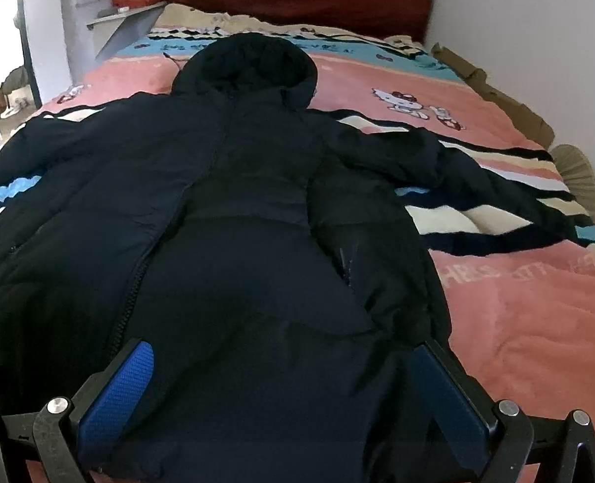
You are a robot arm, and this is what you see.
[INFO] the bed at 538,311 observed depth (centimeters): 27.2
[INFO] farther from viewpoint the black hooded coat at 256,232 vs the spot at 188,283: black hooded coat at 256,232
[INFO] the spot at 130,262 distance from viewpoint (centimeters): 22.3
